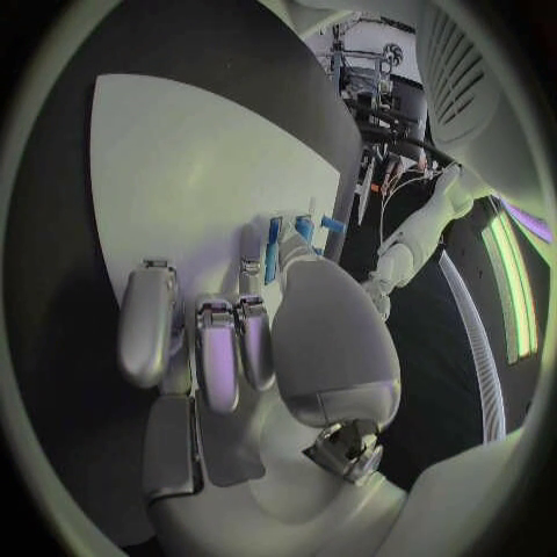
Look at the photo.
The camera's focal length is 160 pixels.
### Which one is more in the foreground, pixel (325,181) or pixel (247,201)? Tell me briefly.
Looking at pixel (325,181) and pixel (247,201), what sits nearer the lens is pixel (247,201).

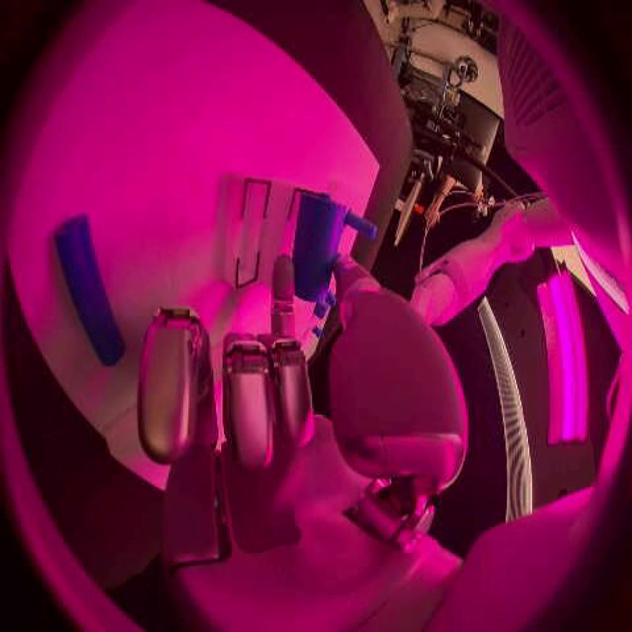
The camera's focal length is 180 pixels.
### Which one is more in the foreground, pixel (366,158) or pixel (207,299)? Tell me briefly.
Looking at pixel (366,158) and pixel (207,299), what sits nearer the lens is pixel (207,299).

